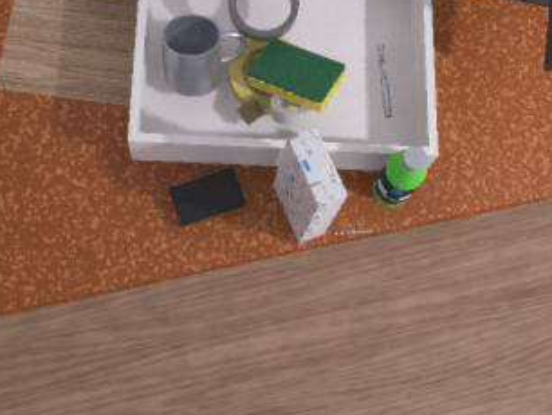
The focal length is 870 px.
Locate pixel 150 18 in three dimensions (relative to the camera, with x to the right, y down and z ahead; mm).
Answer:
(-177, -266, 1229)

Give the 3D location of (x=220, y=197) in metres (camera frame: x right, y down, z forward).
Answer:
(-0.072, -0.013, 1.151)

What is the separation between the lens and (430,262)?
2093 millimetres

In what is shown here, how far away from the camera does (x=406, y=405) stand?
6.561ft

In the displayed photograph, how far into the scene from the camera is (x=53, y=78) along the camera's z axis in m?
1.196

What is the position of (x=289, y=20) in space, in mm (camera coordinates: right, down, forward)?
(18, -251, 1164)

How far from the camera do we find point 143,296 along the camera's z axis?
201.1 centimetres

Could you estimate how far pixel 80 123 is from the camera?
3.880 feet

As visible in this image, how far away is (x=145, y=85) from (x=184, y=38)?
3.31 inches

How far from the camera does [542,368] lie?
2050 millimetres

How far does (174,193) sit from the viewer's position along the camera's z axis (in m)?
1.146

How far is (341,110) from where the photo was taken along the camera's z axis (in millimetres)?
1219

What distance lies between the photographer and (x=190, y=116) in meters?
1.196
